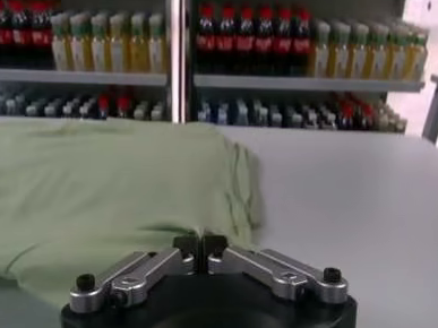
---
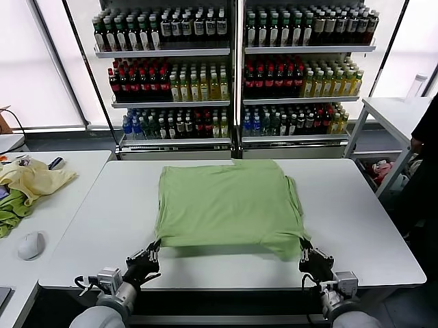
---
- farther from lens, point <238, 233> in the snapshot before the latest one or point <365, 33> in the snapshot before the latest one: point <365, 33> in the snapshot before the latest one
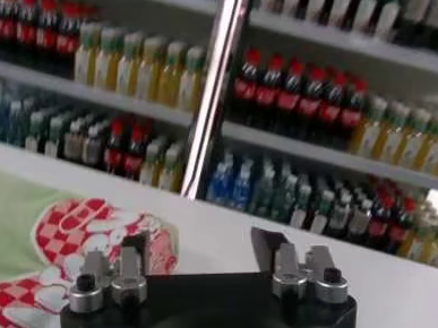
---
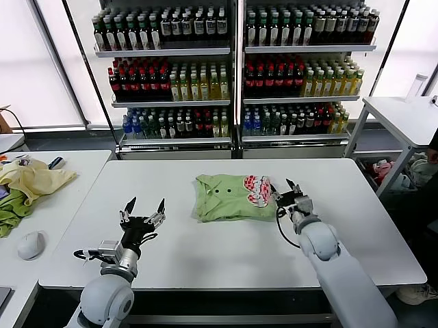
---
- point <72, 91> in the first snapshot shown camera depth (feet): 5.6
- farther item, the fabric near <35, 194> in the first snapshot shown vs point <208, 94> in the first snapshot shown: point <208, 94> in the first snapshot shown
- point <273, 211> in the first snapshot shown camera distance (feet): 1.4
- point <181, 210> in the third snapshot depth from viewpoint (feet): 1.4
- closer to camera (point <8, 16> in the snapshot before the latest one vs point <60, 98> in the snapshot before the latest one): point <8, 16> in the snapshot before the latest one
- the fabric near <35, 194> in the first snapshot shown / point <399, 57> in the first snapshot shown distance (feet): 4.6
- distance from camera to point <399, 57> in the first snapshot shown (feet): 4.7
